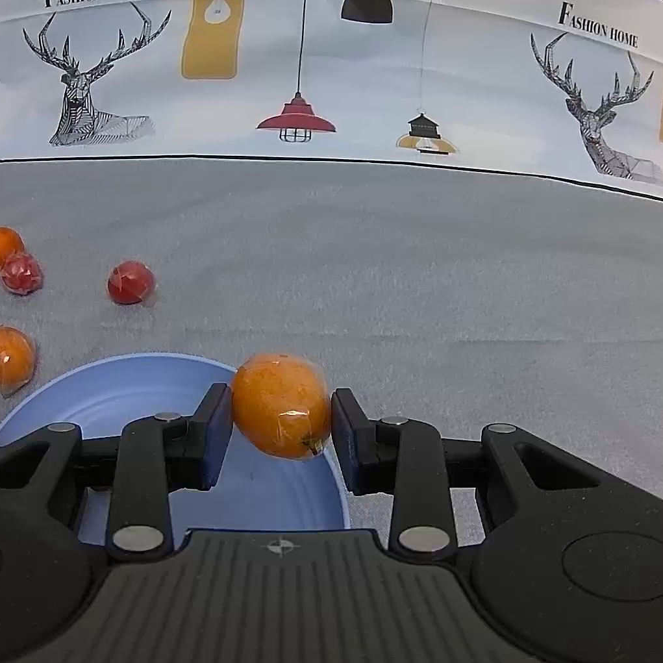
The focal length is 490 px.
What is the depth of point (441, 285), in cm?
34.8
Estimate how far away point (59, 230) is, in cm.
38.8
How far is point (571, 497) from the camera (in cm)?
6.1
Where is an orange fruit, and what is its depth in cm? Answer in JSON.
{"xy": [280, 398], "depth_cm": 14.5}
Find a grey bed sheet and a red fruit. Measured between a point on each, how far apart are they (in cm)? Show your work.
Grey bed sheet: at (634, 330), depth: about 31.5 cm
Red fruit: at (129, 284), depth: about 32.8 cm
Gap in the image plane: about 39.1 cm
Depth gap = 32.8 - 31.5 = 1.3 cm
Total distance = sqrt(gap in the image plane^2 + depth gap^2) = sqrt(39.1^2 + 1.3^2) = 39.1 cm
